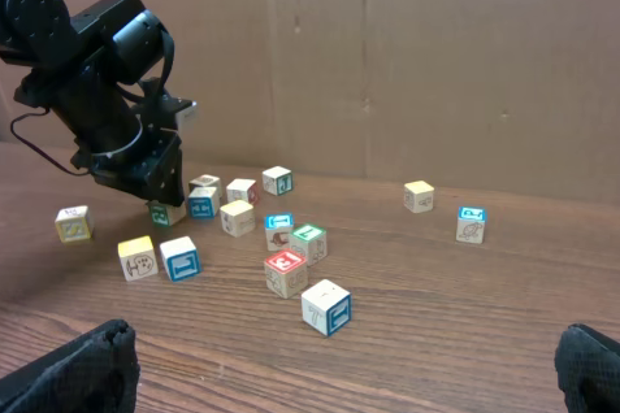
[request] Which way across the photo must the cream cube located at (135,250) be dragged so that it reaches the pale cube located at (286,268)? Answer right or left. Return JSON.
[reply] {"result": "right"}
[request] Quick check: if the gripper pushes 100 millimeters straight ahead, do the fingertips go beyond the cream cube located at (135,250)? Return JSON.
[reply] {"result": false}
[request] In comparison with the cream cube located at (135,250), is the blue-printed white cube located at (326,300) positioned left or right in the photo? Return JSON.
[reply] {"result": "right"}
